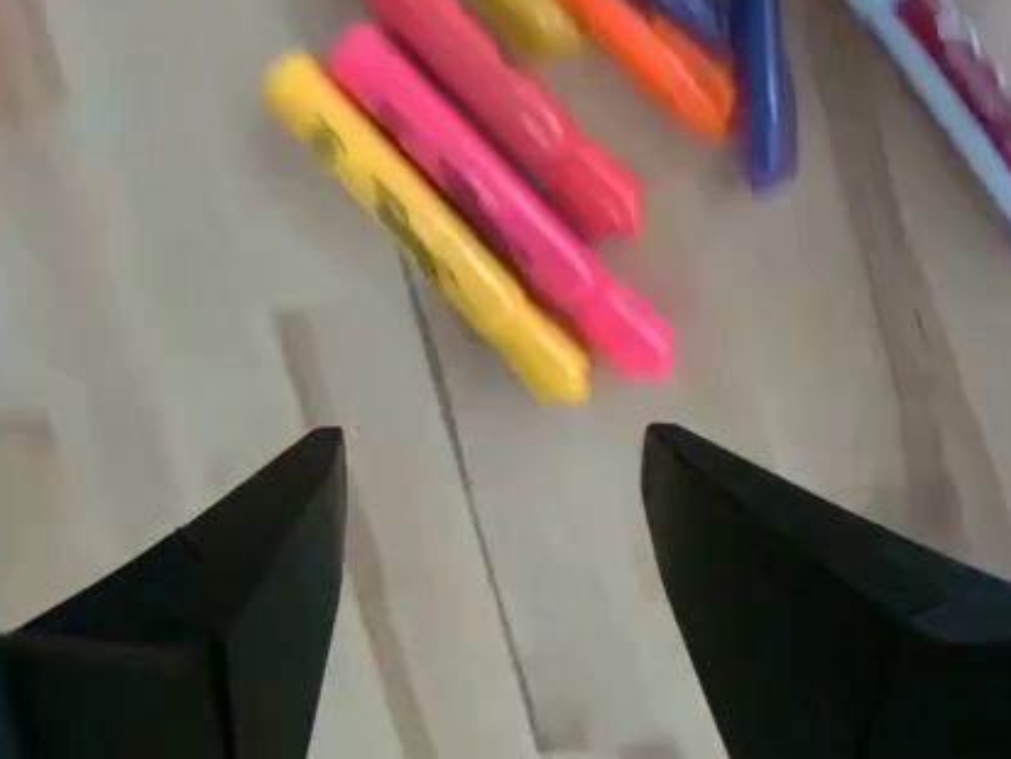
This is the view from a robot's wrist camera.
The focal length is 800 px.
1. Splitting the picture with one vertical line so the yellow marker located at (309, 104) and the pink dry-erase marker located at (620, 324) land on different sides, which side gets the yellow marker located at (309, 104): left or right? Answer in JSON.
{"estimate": "left"}
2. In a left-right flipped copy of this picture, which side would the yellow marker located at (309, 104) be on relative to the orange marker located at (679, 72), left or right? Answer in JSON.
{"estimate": "right"}
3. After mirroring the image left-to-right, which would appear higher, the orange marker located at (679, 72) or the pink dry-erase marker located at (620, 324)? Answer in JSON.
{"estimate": "the orange marker"}
